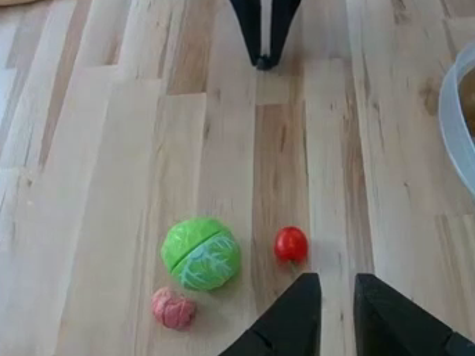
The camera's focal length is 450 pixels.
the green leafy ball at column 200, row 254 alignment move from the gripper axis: Left: 7.5 centimetres / down: 6.0 centimetres
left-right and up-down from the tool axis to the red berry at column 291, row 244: Left: 1.9 centimetres / down: 6.3 centimetres
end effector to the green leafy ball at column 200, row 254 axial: 15.8 centimetres
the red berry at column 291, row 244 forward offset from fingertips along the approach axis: 18.0 centimetres
